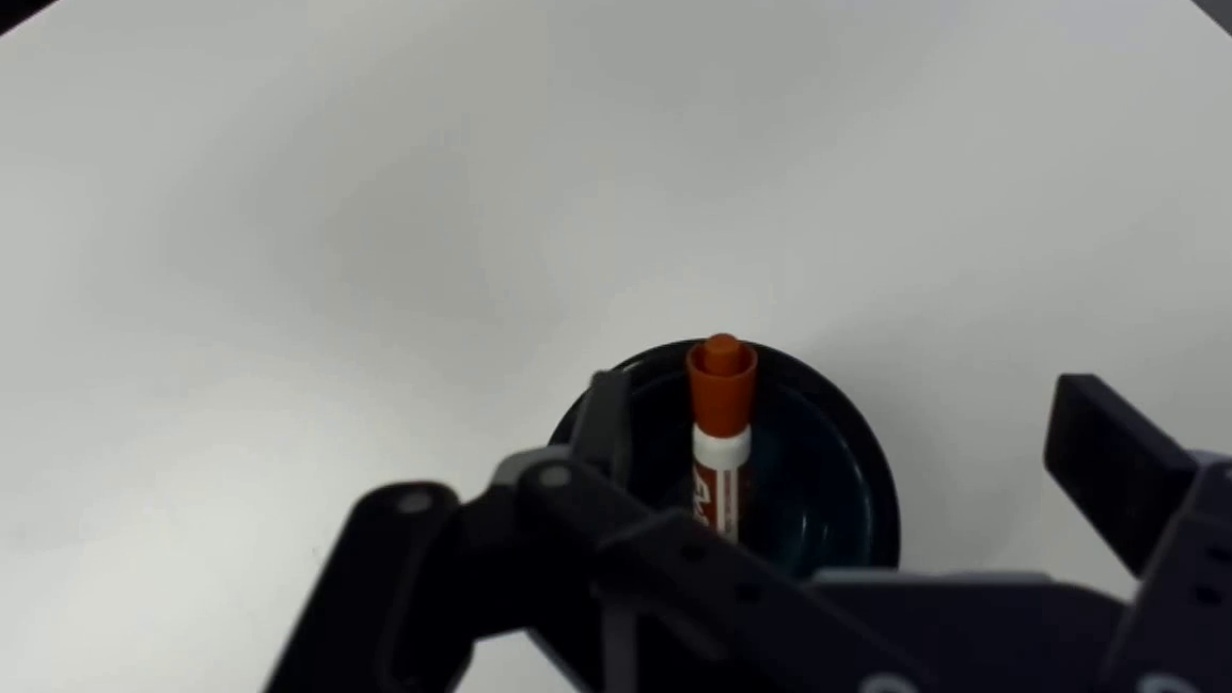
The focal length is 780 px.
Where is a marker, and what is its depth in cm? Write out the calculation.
Pixel: (723, 360)
Opposite edges: (693, 437), (751, 437)
Span in pixels = 751 - 693 = 58 px
Actual span ≈ 1.6 cm
Distance = focal length × actual span / span in pixels = 780 × 1.6 / 58 = 21.5 cm
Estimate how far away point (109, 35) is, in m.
0.338
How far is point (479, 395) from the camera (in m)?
0.312
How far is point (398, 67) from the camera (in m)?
0.341
